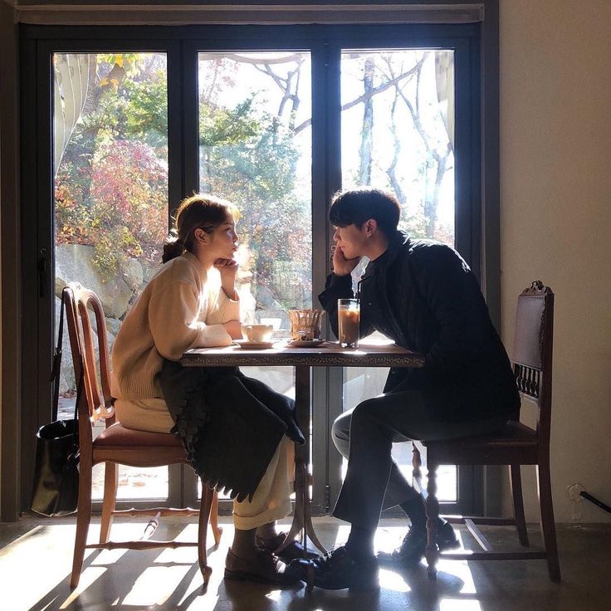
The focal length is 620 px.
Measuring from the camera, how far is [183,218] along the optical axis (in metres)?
2.25

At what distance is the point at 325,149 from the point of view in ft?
9.09

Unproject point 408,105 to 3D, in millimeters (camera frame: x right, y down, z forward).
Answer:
(461, -893, 2777)

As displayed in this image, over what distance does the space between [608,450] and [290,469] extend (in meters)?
1.44

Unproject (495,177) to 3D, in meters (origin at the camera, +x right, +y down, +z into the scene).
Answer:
(0.82, -0.55, 2.69)

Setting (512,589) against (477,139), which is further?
(477,139)

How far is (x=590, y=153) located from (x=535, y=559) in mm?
1667

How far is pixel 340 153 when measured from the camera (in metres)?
2.77

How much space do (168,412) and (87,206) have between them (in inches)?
48.6

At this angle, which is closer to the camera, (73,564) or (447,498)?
(73,564)

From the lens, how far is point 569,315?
2.67 meters

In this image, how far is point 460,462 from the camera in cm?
202

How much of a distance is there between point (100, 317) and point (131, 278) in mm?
502

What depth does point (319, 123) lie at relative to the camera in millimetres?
2766

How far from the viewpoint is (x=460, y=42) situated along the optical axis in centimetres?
275

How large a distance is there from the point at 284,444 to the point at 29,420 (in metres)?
1.36

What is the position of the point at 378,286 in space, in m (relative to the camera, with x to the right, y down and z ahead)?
(0.26, -0.07, 2.21)

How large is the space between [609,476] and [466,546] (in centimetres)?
75

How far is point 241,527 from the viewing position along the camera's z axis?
1992 mm

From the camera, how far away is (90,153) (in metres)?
2.80
